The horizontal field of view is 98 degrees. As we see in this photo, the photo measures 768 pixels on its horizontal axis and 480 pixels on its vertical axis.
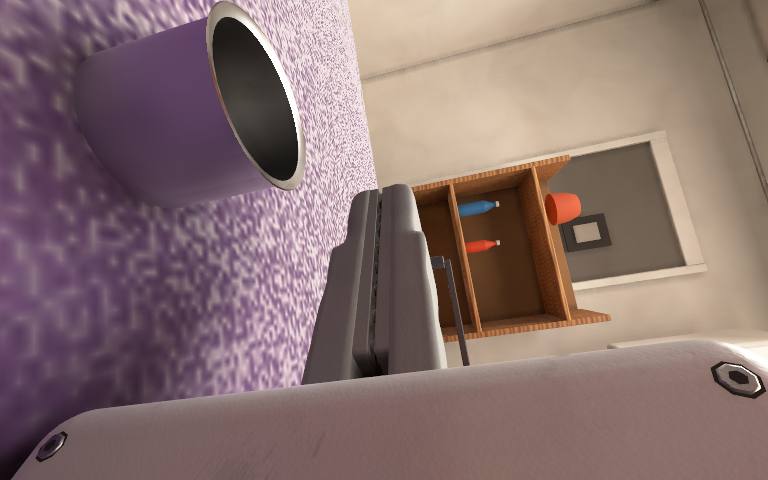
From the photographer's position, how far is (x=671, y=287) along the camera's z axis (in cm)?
202.9

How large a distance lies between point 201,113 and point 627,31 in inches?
121.33

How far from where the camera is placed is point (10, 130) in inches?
2.50

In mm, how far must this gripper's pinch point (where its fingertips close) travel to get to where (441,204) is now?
2064

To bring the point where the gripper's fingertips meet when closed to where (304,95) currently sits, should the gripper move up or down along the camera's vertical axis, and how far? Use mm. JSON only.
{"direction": "up", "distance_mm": 82}

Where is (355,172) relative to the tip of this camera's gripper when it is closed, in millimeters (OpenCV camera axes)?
(-33, -52, 221)

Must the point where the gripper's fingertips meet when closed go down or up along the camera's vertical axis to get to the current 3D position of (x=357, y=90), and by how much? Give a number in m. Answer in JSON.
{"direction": "up", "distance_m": 0.194}

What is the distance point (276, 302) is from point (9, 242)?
0.311 feet

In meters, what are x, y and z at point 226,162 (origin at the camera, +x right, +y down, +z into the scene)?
(-0.038, -0.019, 0.080)

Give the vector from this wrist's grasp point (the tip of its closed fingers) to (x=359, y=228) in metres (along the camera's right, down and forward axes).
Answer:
(-0.009, 0.019, -0.041)

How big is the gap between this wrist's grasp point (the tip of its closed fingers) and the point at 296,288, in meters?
0.071

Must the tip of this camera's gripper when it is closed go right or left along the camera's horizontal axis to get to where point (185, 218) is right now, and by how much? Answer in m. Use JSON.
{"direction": "left", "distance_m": 0.063}

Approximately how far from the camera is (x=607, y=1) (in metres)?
2.183

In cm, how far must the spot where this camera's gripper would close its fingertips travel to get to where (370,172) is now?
32.9

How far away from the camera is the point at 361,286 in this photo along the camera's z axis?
3.28 inches

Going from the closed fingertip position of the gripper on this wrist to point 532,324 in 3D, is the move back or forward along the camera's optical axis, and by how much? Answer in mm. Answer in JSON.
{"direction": "forward", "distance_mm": 1529}

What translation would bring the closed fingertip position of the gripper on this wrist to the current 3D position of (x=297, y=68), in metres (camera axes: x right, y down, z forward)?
(-0.063, -0.099, 0.092)

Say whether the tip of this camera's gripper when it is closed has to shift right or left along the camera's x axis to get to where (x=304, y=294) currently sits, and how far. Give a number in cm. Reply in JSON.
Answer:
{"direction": "left", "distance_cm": 4.4}

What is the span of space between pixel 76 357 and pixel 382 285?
6.4cm

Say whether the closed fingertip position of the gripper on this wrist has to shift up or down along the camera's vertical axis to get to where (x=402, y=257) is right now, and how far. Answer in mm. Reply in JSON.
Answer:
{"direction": "down", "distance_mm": 27}
